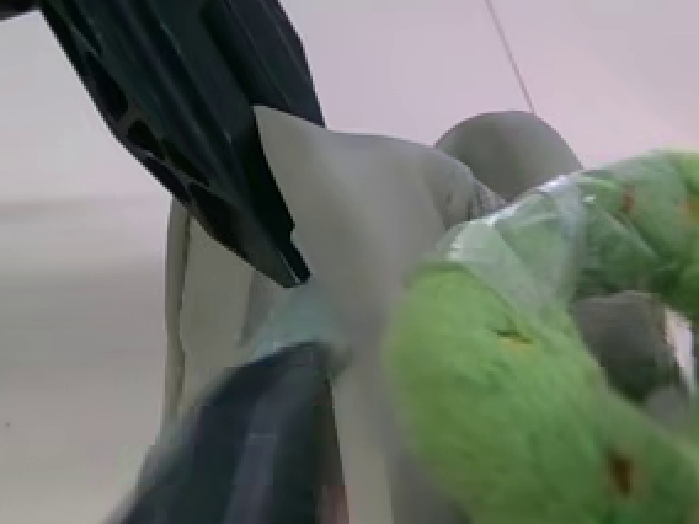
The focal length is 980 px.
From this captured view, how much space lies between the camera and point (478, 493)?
95mm

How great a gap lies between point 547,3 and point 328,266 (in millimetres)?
448

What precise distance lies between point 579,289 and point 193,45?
0.264 ft

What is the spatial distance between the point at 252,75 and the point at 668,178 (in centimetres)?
7.5

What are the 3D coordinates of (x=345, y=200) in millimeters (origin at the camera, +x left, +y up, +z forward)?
(0, 9, 142)

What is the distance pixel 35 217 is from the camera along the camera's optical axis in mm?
333

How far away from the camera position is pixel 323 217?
14.2 cm

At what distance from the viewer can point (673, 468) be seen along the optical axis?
97 millimetres

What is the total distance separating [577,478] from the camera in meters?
0.094

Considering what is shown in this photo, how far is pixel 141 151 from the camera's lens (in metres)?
0.172

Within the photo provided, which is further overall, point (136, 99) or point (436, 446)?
point (136, 99)

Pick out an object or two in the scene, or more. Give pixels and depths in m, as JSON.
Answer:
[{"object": "green plush keychain", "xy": [591, 387], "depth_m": 0.099}]

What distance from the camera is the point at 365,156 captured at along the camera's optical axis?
0.149 meters

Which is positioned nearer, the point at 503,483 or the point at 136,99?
the point at 503,483

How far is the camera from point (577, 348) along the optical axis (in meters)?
0.104

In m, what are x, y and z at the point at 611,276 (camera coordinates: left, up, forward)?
(-0.033, -0.002, 0.121)

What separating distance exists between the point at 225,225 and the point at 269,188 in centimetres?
1.2
